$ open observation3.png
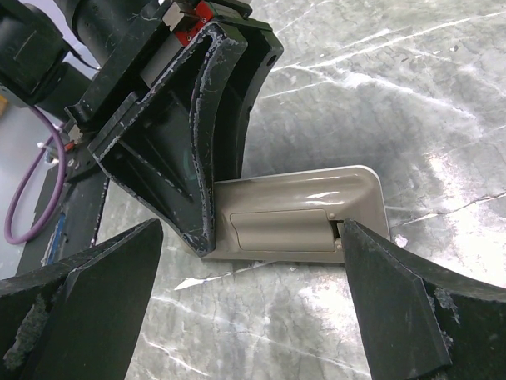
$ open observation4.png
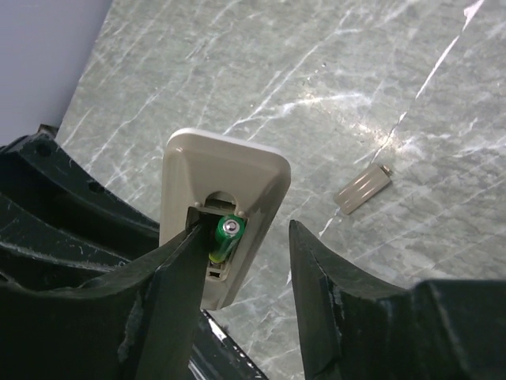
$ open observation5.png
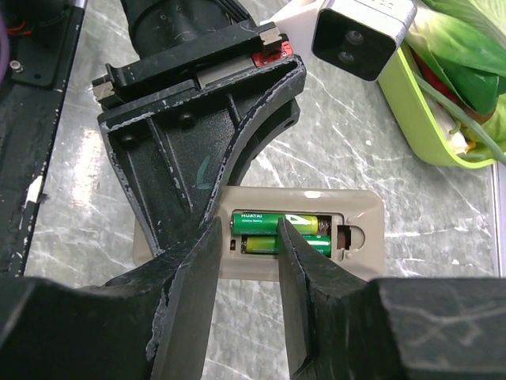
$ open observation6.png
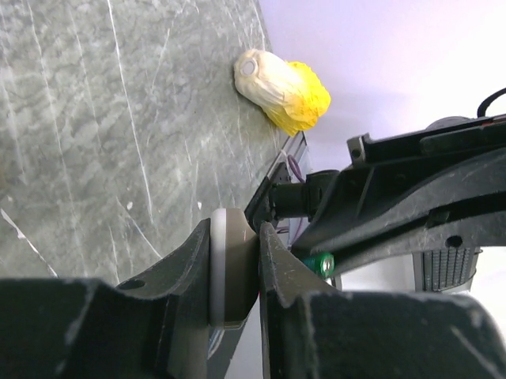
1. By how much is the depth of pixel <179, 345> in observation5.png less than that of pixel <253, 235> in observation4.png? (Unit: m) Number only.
0.051
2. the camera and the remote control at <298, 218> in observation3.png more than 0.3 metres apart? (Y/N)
N
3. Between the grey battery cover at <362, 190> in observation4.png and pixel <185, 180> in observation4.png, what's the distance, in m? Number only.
0.231
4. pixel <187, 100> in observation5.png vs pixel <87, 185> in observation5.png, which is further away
pixel <87, 185> in observation5.png
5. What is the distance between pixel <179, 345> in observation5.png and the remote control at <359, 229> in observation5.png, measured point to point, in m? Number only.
0.105
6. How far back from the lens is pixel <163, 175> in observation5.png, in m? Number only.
0.152
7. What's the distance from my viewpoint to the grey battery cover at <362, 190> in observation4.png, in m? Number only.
0.305
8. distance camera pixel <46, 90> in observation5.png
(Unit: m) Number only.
0.362
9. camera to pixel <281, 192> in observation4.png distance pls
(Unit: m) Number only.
0.118
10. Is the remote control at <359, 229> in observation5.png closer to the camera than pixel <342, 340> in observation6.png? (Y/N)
N
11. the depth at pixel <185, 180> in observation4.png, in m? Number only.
0.114
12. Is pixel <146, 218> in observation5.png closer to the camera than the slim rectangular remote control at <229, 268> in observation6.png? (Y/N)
N
